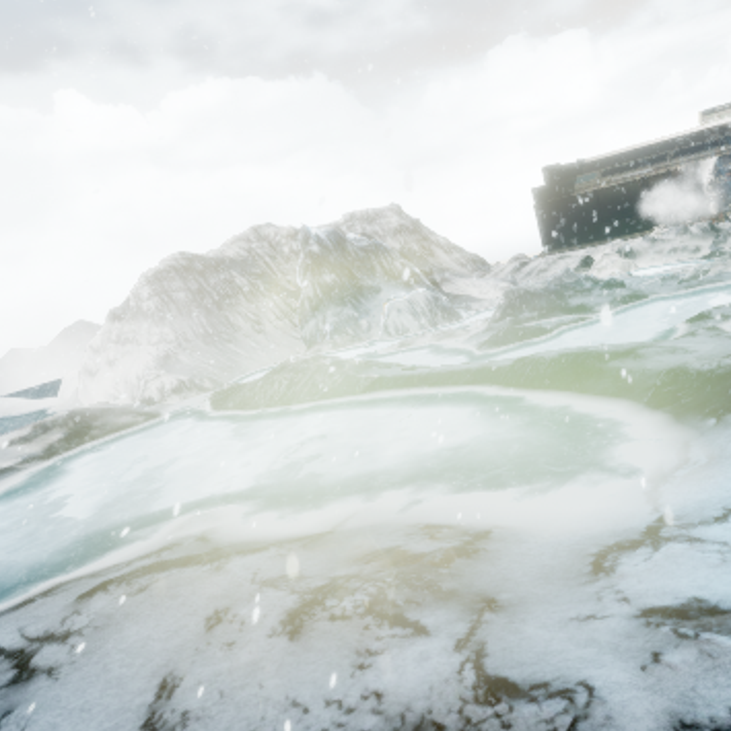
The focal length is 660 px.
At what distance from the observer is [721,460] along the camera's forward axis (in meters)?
7.08

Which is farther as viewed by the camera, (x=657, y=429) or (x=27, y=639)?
(x=657, y=429)

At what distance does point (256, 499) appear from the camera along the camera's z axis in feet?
33.6

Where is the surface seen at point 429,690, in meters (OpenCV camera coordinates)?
(0.39, 1.94, 4.19)

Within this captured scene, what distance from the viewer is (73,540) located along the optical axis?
35.7 feet

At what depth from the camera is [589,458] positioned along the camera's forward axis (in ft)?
28.2

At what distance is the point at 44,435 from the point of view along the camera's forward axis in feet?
60.0

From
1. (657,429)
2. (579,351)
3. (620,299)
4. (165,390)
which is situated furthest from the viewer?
(165,390)

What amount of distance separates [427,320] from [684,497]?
17991 mm

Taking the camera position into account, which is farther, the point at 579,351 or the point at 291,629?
the point at 579,351

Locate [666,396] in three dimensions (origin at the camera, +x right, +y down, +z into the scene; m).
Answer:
(4.28, 0.41, 9.36)

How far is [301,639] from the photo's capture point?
510 centimetres

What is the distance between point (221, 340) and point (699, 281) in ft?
55.6

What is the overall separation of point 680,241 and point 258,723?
91.1 ft

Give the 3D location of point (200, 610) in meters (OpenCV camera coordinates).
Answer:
(-1.47, 2.16, 6.18)

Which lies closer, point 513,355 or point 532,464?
point 532,464

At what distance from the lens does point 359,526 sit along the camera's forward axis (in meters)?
7.85

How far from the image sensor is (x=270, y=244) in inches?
1287

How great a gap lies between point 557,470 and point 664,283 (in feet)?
46.6

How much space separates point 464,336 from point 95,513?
38.3 feet

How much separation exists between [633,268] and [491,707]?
25766mm

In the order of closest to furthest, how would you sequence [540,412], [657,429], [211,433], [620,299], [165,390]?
[657,429] < [540,412] < [211,433] < [620,299] < [165,390]

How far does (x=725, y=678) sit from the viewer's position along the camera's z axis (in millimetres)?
3634
